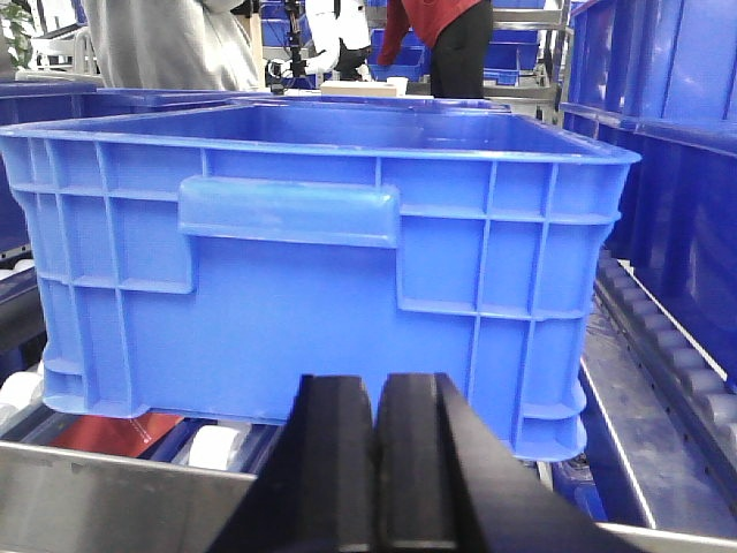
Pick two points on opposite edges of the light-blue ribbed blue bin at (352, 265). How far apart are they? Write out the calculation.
True size ≈ 28.6 cm
Edge pixels: (30, 233), (592, 290)
Size in the image = √((592 − 30)² + (290 − 233)²) = 565 px
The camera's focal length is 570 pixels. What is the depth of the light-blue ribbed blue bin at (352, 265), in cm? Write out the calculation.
Distance from the camera = focal length × true size ÷ size in the image = 570 × 28.6 ÷ 565 = 28.9 cm
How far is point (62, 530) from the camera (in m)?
0.27
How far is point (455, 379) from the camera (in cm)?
29.4
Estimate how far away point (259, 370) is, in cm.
30.7
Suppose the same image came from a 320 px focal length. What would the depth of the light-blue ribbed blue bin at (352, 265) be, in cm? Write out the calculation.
Distance from the camera = focal length × true size ÷ size in the image = 320 × 28.6 ÷ 565 = 16.2 cm
